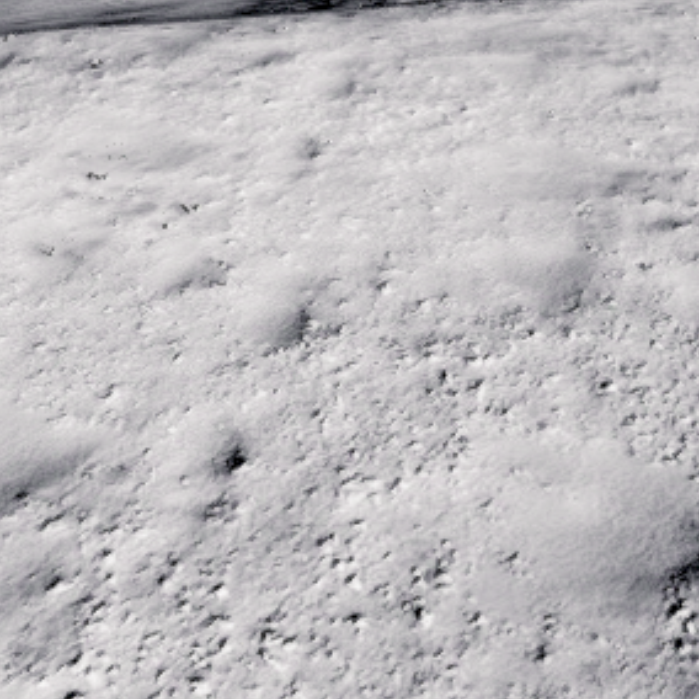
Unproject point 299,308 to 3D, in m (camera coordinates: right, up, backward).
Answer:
(-0.43, 0.31, -6.23)

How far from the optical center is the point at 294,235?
7.07 metres

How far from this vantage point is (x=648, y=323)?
618cm

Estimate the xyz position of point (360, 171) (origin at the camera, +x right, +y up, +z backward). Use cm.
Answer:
(6, 173, -797)

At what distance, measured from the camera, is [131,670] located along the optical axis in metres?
3.91

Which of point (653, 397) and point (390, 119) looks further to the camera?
point (390, 119)

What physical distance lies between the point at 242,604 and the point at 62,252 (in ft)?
12.9

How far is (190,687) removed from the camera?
386cm

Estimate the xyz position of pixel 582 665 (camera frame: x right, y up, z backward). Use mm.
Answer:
(1134, -1585, -3996)

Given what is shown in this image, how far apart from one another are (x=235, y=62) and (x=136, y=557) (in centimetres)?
688

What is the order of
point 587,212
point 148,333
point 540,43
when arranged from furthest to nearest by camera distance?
point 540,43 → point 587,212 → point 148,333

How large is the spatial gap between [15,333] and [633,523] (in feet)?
14.9

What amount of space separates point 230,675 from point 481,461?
81.1 inches

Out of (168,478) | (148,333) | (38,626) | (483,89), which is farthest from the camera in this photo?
(483,89)

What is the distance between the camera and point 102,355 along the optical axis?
5.75 metres

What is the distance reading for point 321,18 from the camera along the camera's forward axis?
11.2 meters

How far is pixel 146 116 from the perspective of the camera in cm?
853

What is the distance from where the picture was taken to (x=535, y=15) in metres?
12.0

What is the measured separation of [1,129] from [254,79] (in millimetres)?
2902

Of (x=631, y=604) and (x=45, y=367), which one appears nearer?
(x=631, y=604)

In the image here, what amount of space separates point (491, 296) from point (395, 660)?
3.22 metres

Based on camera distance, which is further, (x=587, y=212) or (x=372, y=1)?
(x=372, y=1)

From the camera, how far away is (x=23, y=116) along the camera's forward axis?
27.5 ft
